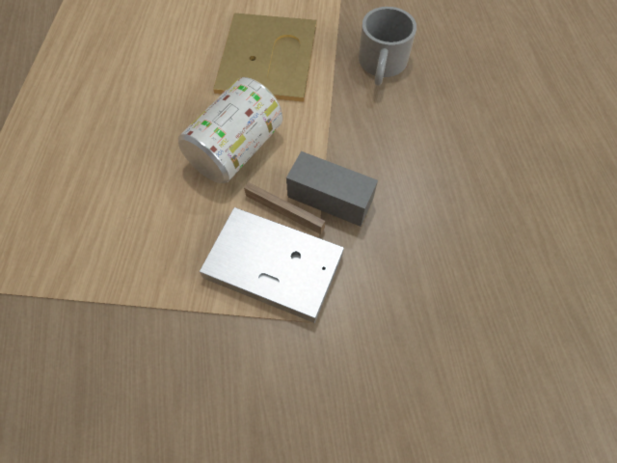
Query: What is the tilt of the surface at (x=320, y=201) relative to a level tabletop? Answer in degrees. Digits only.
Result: 90
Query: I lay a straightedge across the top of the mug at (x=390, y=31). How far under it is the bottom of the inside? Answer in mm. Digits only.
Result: 53
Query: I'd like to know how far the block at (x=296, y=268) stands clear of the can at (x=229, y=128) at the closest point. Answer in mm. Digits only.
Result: 33
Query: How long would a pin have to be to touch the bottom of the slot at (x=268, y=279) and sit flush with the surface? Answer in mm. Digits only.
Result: 5
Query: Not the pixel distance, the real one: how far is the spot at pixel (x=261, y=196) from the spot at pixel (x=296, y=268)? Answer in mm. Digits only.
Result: 98
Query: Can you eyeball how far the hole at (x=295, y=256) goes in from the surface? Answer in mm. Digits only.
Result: 10
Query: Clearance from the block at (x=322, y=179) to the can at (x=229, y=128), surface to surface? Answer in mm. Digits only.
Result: 49
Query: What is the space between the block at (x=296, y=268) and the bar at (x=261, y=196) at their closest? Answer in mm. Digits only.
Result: 14
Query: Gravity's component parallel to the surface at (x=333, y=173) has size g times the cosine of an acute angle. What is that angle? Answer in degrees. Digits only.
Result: 90
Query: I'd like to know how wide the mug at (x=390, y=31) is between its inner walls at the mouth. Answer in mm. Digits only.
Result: 61
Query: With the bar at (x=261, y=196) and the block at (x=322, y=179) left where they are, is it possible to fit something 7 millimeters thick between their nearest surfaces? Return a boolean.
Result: true
